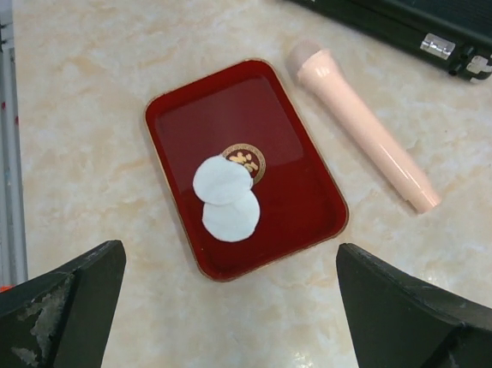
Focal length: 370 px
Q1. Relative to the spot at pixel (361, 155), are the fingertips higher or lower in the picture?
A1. lower

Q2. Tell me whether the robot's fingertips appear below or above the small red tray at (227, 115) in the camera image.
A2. below

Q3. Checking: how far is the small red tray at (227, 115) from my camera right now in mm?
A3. 450 mm

